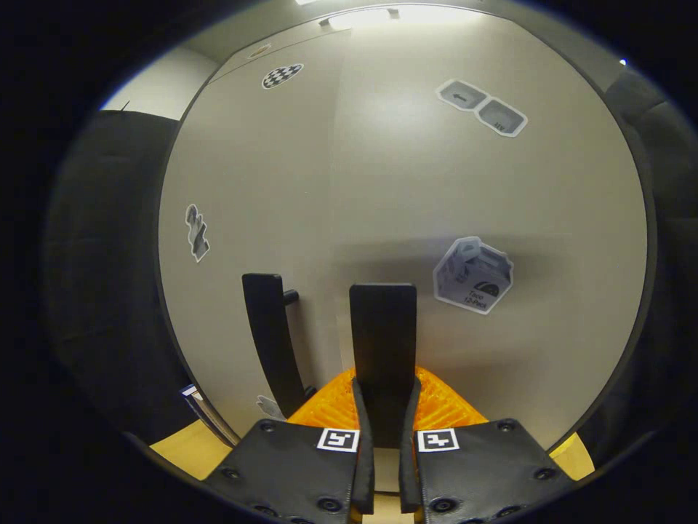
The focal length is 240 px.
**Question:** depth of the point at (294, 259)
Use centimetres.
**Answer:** 16.1

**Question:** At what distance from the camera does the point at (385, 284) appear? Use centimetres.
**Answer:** 10.0

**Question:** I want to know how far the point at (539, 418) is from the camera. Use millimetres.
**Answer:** 108

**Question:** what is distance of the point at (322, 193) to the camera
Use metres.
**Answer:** 0.149

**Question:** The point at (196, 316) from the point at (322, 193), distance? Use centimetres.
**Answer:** 20.5

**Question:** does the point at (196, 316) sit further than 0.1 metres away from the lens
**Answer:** Yes

